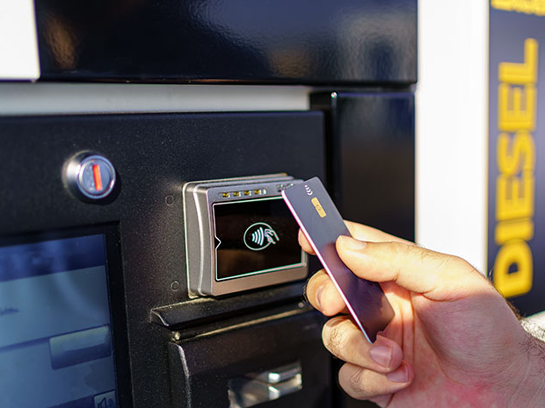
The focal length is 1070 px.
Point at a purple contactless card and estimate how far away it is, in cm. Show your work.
Pixel: (324, 247)
Opposite edges: (298, 184), (379, 330)
Apparent span = √((379 - 298)² + (330 - 184)²) = 167 px
Real span ≈ 8.2 cm
Distance = focal length · real span / apparent span = 1070 · 8.2 / 167 = 52.5 cm
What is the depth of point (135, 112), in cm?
49.9
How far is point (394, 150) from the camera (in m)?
0.599
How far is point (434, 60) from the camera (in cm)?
64.7
